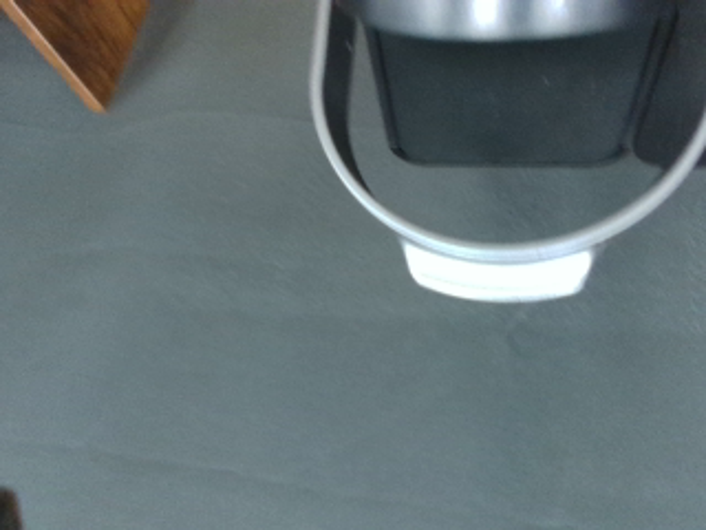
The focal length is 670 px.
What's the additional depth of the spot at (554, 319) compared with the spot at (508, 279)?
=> 21.1 centimeters
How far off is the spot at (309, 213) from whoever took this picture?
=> 48.2 centimeters
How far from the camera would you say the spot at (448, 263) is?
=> 20.3 centimeters
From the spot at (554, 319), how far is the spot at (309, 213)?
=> 18.4 centimeters
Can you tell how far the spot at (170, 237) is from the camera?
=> 48.8 centimeters
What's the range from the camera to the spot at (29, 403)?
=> 44.7 centimeters
